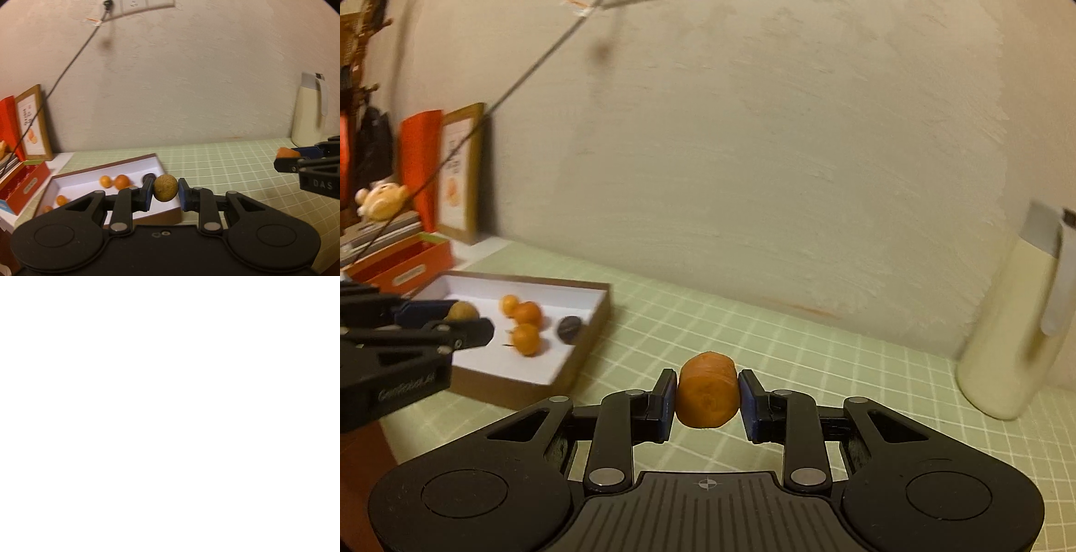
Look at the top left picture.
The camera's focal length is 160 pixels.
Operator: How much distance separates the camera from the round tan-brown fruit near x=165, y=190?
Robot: 0.139 m, roughly.
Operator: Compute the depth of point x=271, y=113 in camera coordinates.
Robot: Point x=271, y=113 sits about 0.492 m away.
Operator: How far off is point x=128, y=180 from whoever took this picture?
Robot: 0.366 m or so.
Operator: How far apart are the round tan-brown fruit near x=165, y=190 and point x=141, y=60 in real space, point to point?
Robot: Approximately 0.461 m.
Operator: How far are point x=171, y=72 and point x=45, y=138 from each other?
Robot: Looks like 0.590 m.
